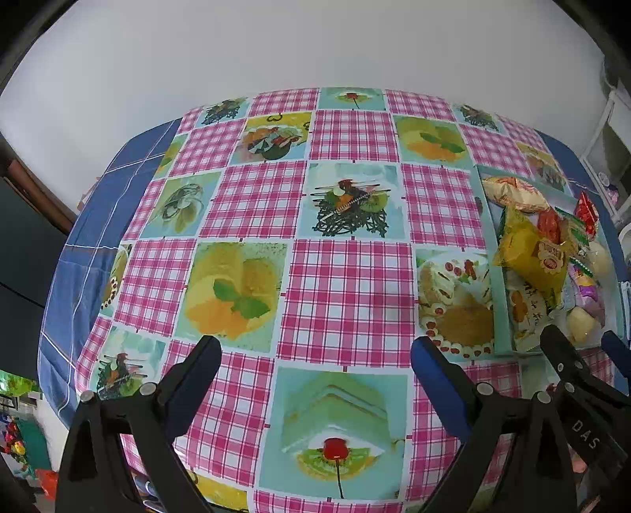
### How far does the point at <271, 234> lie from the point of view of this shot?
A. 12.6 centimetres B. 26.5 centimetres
B

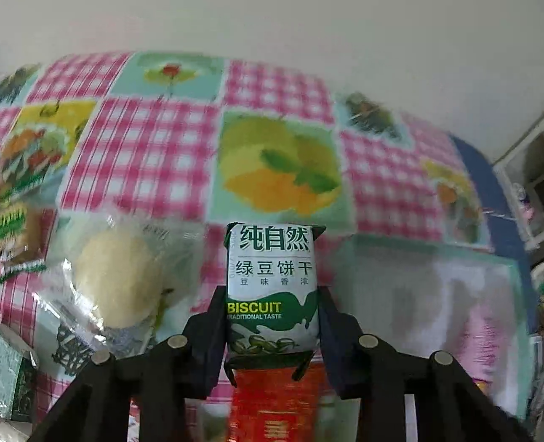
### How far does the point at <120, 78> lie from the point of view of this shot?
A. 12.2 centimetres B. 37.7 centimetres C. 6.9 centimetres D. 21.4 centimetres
D

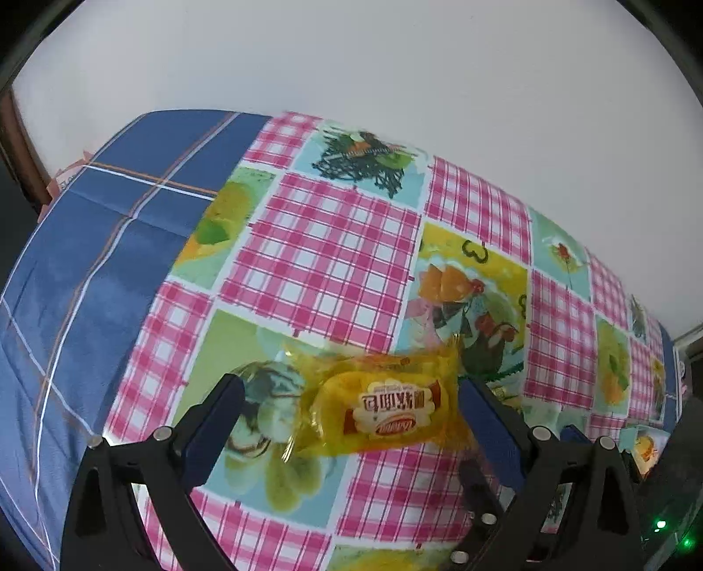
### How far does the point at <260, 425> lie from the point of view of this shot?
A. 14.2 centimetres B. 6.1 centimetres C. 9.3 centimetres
A

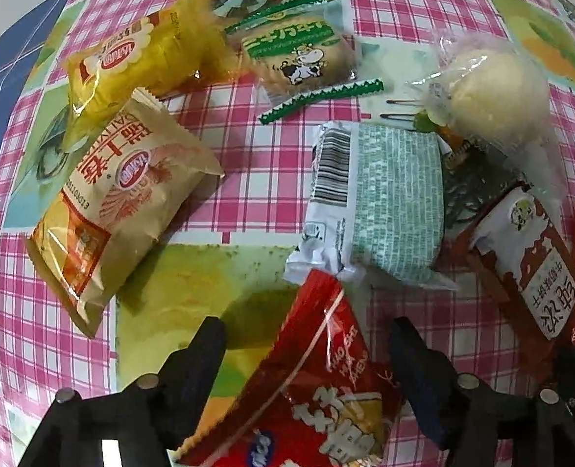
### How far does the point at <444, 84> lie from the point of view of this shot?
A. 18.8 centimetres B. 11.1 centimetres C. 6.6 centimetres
B

